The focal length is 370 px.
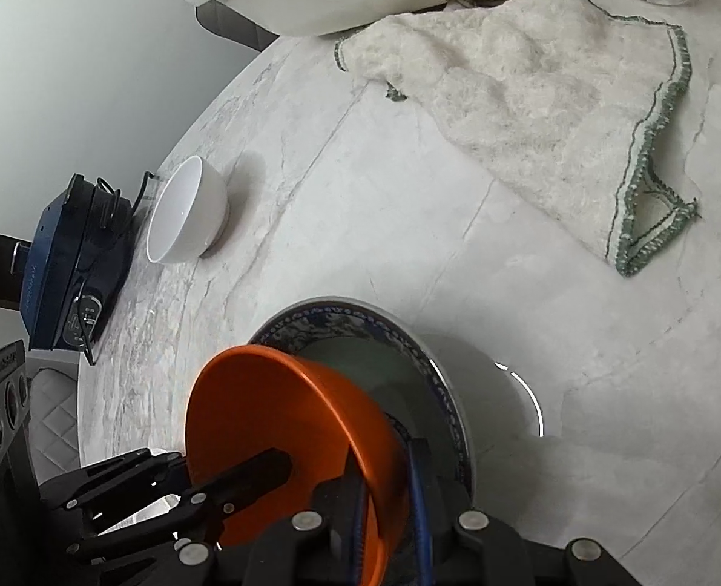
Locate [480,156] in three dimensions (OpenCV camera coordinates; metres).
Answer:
(0.062, -0.075, 0.181)

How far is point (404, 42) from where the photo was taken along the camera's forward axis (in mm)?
200

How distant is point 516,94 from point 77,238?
1.959ft

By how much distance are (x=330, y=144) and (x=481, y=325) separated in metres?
0.190

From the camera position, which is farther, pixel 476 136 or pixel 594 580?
pixel 476 136

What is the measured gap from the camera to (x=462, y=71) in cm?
18.1

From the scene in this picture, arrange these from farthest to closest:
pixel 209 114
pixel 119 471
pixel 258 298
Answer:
pixel 209 114 → pixel 258 298 → pixel 119 471

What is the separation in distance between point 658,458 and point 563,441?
0.148 ft

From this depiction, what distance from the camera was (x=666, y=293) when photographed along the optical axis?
0.120 metres

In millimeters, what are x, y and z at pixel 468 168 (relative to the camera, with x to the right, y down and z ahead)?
(59, -72, 196)

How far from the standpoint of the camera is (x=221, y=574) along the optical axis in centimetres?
5.7

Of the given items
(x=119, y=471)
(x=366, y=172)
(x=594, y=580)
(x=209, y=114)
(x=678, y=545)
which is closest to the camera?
(x=594, y=580)

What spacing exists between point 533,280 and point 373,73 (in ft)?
0.622

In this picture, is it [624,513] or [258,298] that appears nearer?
[624,513]

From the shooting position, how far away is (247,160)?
357mm

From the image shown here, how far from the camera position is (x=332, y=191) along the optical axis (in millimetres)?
259

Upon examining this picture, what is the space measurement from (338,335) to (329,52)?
32.4 cm

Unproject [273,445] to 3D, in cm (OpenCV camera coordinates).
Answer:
(-4.2, 7.1, 16.3)

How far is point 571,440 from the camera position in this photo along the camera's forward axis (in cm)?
13.0

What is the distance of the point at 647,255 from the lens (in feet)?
0.407

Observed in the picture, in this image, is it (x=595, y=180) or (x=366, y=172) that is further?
(x=366, y=172)

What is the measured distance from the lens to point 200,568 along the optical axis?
54mm

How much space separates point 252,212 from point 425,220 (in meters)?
0.178
